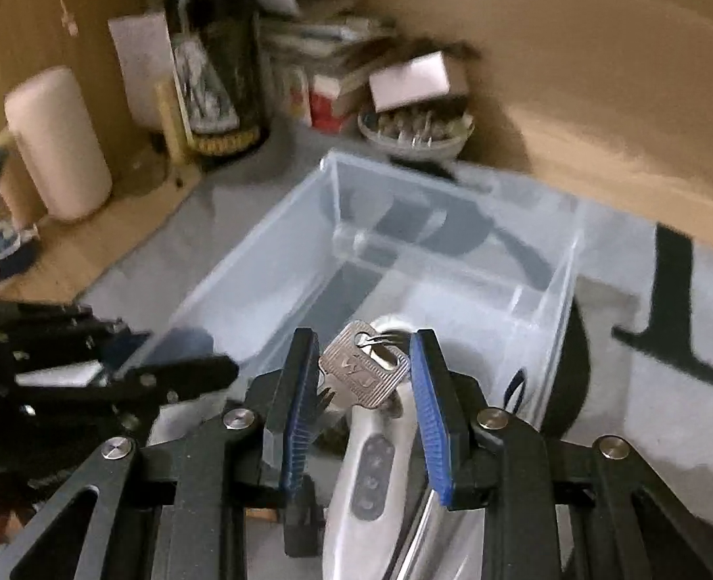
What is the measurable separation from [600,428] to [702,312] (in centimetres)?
14.9

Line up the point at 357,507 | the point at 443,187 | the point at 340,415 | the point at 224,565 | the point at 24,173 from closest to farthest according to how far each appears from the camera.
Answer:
the point at 224,565 < the point at 357,507 < the point at 340,415 < the point at 443,187 < the point at 24,173

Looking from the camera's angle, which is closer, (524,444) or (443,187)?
(524,444)

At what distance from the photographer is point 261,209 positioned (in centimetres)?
32.7

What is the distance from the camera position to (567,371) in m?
0.225

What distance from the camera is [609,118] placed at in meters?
0.294

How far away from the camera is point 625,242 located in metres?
0.285

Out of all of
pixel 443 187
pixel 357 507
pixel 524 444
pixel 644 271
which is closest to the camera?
pixel 524 444

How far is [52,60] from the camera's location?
10.88 inches

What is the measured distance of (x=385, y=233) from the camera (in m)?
0.272

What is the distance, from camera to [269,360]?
24.1cm

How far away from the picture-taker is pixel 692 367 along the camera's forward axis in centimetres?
21.1

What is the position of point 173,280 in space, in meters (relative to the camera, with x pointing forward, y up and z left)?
(0.283, 0.005, 0.137)

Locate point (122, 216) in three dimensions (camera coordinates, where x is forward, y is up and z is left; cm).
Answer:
(35.4, 6.8, 23.5)

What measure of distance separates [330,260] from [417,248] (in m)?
0.063

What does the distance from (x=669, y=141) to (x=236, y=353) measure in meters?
0.397

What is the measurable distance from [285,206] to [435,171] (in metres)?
0.162

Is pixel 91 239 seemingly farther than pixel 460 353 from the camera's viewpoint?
Yes

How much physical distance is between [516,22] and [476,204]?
21.2cm

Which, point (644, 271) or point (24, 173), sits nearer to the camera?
point (644, 271)

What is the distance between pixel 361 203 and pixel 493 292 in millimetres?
105

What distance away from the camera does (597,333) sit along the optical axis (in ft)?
0.786

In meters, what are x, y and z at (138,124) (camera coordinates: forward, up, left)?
(0.414, 0.194, 0.268)
